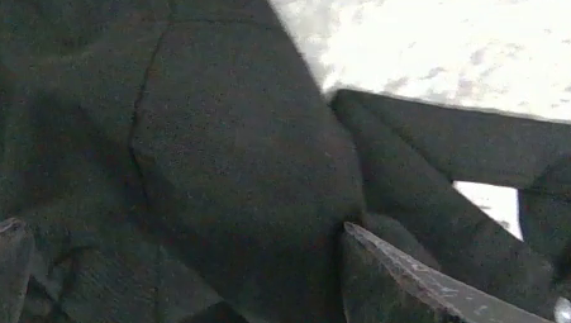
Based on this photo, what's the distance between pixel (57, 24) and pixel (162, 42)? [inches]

1.5 inches

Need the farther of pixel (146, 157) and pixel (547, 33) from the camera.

pixel (547, 33)

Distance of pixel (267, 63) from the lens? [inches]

6.7 inches

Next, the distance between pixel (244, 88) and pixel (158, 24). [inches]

1.4 inches

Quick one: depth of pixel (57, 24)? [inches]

6.7 inches

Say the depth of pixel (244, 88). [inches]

6.4 inches

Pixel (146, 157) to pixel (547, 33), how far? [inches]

7.5 inches

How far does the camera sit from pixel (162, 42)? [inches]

6.6 inches

